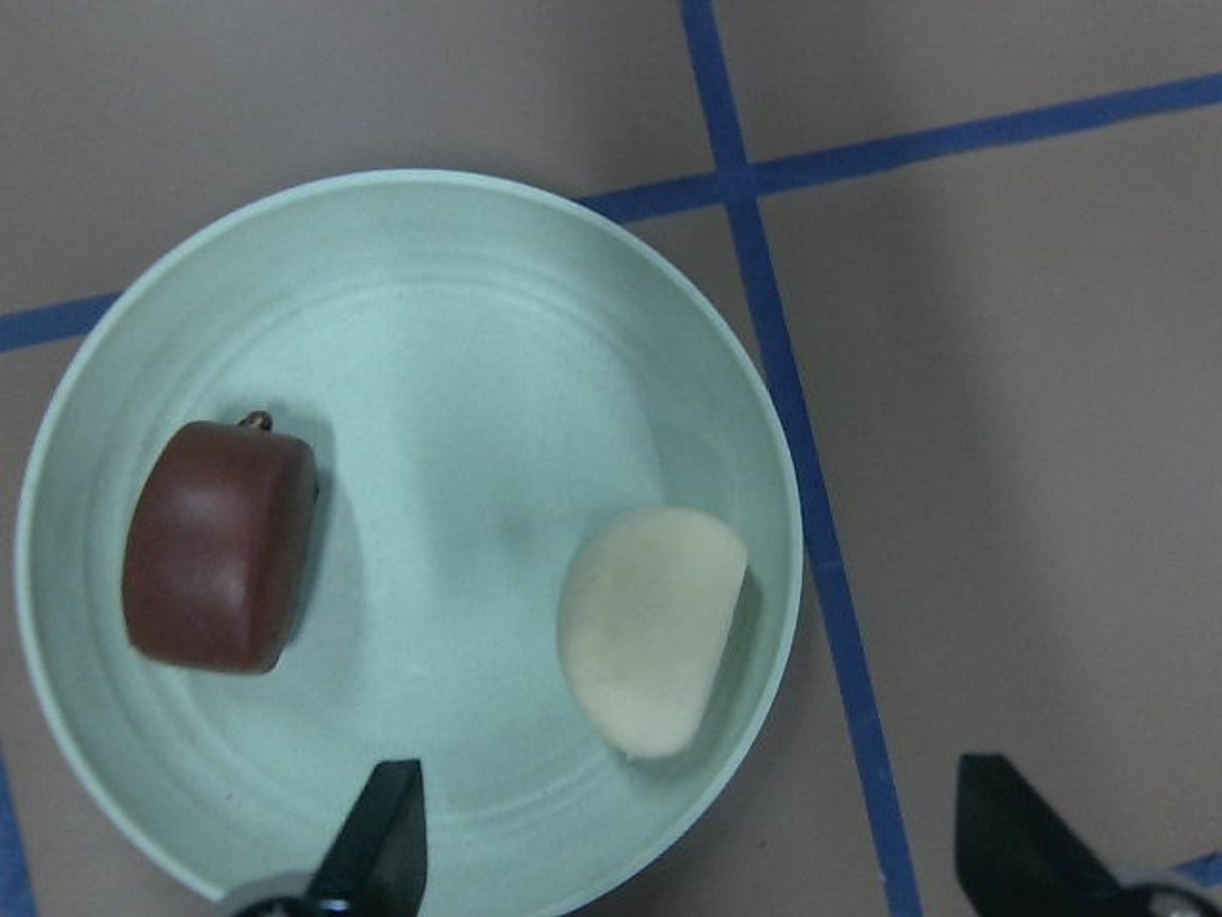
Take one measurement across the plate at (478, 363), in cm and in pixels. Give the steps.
Real size: about 19.7 cm
Edges: (20, 513), (800, 570)
Size in the image = sqrt((800 - 20)^2 + (570 - 513)^2) = 782 px
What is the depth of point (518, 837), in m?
0.244
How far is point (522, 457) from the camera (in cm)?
25.3
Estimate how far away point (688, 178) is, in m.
0.262
